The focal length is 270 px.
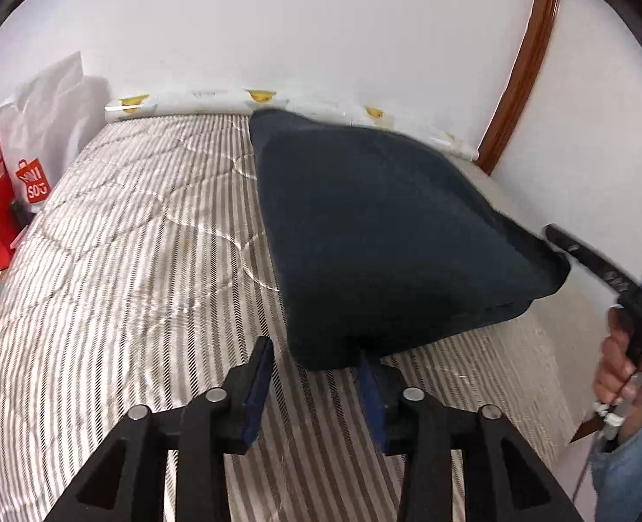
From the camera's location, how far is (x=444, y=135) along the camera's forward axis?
0.607 meters

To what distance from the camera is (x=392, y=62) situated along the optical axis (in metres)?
0.474

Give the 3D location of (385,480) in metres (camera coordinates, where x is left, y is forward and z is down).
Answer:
(-0.039, 0.112, 0.125)

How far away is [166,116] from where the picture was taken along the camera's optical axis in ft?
1.236

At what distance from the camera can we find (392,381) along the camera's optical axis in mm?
85

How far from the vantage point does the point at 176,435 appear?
2.30 inches

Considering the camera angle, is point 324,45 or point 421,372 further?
point 324,45

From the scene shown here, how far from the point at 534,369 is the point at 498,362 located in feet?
0.202

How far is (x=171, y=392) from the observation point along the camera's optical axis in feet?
0.391

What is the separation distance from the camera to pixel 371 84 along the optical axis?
0.507m

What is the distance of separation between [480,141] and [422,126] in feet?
0.893

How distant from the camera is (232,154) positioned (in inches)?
12.50

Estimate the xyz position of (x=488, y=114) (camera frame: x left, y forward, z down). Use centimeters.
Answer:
(-51.9, 61.9, -45.9)

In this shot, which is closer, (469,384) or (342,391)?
(342,391)

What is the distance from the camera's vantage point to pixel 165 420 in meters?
0.063

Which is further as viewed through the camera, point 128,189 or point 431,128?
point 431,128

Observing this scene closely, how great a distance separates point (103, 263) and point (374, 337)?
204 mm

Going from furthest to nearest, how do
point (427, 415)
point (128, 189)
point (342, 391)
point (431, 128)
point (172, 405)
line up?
1. point (431, 128)
2. point (128, 189)
3. point (342, 391)
4. point (172, 405)
5. point (427, 415)

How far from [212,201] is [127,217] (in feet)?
0.284

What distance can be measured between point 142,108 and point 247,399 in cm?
51.6

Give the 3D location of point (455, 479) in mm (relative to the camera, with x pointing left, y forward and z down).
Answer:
(-90, 115, 141)

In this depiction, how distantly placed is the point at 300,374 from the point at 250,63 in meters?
0.539

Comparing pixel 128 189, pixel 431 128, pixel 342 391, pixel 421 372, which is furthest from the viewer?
pixel 431 128
